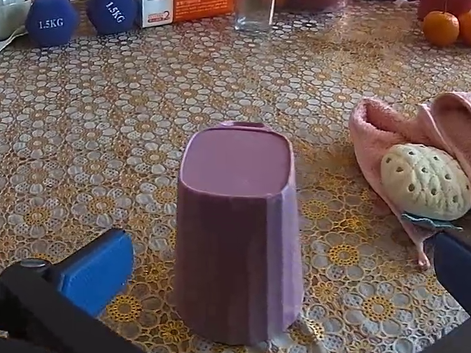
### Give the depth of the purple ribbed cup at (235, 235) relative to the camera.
roughly 21 cm

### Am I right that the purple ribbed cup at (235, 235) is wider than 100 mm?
no

